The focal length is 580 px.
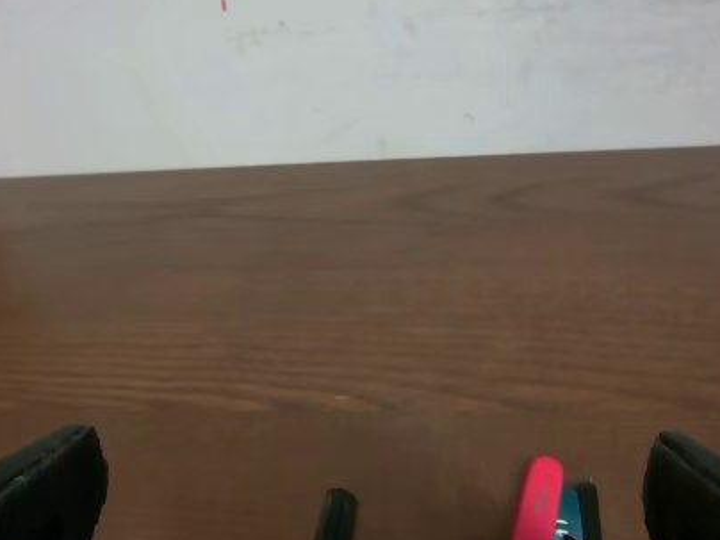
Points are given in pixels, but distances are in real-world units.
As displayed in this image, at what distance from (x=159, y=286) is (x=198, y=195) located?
15.7cm

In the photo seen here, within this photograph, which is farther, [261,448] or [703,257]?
[703,257]

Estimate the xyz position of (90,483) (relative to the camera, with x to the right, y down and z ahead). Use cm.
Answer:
(-4.4, 3.5, 9.6)

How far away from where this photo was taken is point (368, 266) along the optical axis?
44.2cm

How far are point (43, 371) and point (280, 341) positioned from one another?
0.153 meters

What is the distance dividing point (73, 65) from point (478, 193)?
412mm

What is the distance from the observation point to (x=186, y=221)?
0.531 m

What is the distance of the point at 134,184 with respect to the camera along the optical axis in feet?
2.007

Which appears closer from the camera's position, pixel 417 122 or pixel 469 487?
pixel 469 487

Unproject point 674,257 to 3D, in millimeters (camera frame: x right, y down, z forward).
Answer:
(230, -9, 418)

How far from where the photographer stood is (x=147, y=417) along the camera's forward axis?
33.3cm

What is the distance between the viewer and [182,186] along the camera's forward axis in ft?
1.957

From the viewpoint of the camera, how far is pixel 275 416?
326 millimetres

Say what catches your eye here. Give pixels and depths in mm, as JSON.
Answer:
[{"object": "white wall", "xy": [417, 41], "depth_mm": 518}]

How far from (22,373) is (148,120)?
306 mm

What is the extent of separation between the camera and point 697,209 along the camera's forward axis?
470 mm

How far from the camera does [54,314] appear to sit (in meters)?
0.427
